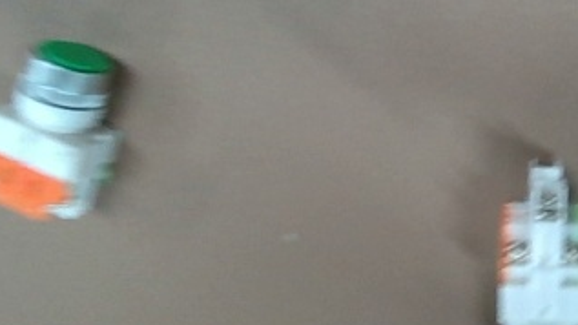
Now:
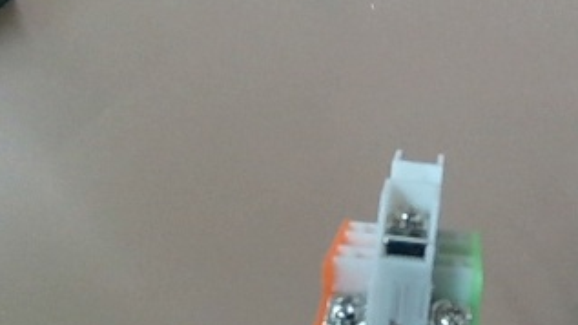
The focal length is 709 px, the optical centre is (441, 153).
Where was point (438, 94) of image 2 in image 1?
[425, 320]
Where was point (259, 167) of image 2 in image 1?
out of view
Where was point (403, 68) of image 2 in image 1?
[366, 301]
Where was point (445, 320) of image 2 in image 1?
moved
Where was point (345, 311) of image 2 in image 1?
moved
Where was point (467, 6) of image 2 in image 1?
[426, 197]
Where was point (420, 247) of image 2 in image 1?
moved
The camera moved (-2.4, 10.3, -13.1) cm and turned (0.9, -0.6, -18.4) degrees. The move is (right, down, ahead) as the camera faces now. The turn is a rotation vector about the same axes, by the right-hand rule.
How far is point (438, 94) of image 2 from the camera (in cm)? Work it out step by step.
Match in image 1: (425, 320)
Lens distortion: small
Corrected for the turn = (425, 320) rotated by (-0.9, 0.6, 18.4) degrees = (378, 319)
Disparity in y = 319 - 94 = 225 px
Pixels from centre = 319 - 153 = 166 px
Depth = (focal length · move down - pixels from centre · move ahead) / disparity = (709 · 10.3 - 166 · (-13.1)) / 225 = (7302.7 - (-2174.6)) / 225 = 9477.3 / 225 = 42.1 cm
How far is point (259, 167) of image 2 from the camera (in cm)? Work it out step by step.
Match in image 1: out of view, so can't triangulate
Depth ≈ 45.4 cm
